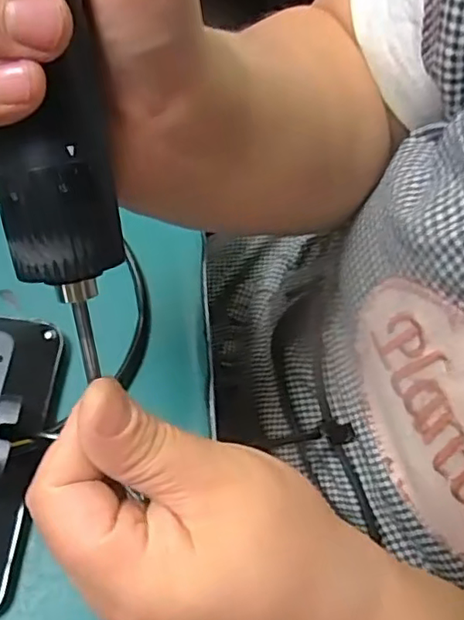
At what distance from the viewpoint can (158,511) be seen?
18.2cm

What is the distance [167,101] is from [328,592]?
15.8 centimetres

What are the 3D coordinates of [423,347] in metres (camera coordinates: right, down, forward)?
(0.081, 0.017, 0.273)

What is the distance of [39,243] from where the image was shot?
6.33 inches

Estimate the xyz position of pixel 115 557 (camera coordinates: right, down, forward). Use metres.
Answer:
(-0.034, 0.072, 0.169)

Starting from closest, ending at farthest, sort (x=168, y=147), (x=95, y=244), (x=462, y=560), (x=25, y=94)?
(x=25, y=94) < (x=95, y=244) < (x=168, y=147) < (x=462, y=560)

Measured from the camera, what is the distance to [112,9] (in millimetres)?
164

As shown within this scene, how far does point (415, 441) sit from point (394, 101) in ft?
0.54

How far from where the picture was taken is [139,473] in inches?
7.09

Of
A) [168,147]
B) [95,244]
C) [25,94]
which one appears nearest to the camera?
[25,94]

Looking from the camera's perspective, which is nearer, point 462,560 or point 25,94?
point 25,94

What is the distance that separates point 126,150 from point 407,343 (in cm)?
15.6

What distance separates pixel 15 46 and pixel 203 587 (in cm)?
15.3

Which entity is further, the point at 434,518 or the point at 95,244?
the point at 434,518

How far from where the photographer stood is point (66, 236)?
0.16 metres

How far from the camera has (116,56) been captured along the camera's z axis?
6.78 inches

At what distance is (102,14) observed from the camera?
165mm

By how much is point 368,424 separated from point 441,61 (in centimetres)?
16.7

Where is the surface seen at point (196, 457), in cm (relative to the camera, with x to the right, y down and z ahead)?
(-1.2, 4.6, 18.5)

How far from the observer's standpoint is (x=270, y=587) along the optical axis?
0.18 meters

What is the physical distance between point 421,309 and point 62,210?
6.62 inches

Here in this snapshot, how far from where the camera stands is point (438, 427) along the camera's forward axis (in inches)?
10.64
